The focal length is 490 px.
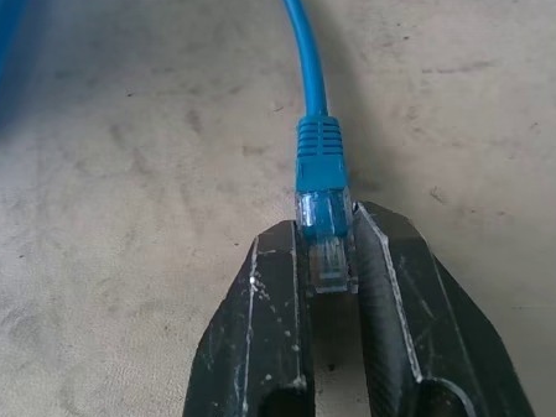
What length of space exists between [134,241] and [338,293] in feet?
0.147

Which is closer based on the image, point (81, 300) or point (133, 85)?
point (81, 300)

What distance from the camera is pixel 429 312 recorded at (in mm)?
65

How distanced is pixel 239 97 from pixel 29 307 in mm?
68

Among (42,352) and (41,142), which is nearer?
(42,352)

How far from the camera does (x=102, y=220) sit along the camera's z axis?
4.26 inches

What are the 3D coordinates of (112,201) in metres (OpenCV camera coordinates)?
(-0.037, -0.002, 0.111)

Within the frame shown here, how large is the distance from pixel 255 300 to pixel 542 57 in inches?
4.15

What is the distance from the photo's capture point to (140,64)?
0.132 m

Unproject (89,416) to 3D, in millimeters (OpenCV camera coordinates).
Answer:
(-34, 38, 88)

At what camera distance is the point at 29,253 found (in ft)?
0.345

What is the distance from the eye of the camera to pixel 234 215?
0.351 ft

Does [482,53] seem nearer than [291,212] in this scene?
No

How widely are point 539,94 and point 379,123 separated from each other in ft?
0.137

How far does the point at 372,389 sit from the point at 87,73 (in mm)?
107

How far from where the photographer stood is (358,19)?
13.7 cm

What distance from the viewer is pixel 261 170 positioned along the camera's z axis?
0.112m

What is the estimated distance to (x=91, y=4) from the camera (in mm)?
146

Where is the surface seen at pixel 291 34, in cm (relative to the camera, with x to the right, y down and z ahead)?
(0.4, -4.9, 13.6)

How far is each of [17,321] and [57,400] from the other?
0.019 metres

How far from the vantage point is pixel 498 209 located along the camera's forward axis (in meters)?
0.104
